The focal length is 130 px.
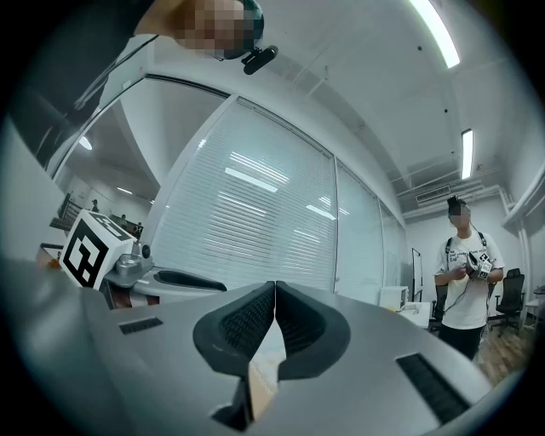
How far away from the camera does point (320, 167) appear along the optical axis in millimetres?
1051

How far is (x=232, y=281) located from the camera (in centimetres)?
53.8

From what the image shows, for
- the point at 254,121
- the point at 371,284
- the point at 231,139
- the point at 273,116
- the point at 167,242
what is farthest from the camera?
the point at 371,284

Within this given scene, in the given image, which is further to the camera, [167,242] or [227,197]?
[227,197]

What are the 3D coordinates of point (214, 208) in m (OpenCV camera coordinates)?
(-0.283, -0.049, 0.574)

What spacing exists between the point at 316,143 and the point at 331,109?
1216mm

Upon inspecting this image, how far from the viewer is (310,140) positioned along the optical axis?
1.078 meters

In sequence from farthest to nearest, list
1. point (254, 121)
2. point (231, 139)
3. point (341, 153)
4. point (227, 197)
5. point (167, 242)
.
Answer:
point (341, 153), point (254, 121), point (231, 139), point (227, 197), point (167, 242)

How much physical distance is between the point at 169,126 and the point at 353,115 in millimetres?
2791

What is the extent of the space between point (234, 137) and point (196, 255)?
0.705 meters

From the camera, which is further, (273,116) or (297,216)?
(273,116)

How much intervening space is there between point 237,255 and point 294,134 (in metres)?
1.063

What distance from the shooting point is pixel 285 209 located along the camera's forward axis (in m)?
0.766

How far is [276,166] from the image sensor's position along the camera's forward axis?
81.2 centimetres

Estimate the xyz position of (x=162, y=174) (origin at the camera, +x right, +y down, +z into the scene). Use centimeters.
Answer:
(-201.3, -78.6, 181.9)

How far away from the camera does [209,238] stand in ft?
1.760

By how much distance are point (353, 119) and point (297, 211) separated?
2.104 m

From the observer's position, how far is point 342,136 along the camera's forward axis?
4.905 feet

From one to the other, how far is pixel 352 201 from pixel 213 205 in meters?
1.231

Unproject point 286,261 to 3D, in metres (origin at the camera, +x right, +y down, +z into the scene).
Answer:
(0.068, 0.234, 0.690)

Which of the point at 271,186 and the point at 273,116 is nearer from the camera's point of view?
the point at 271,186

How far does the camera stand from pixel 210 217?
557 mm

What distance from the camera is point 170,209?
474 mm
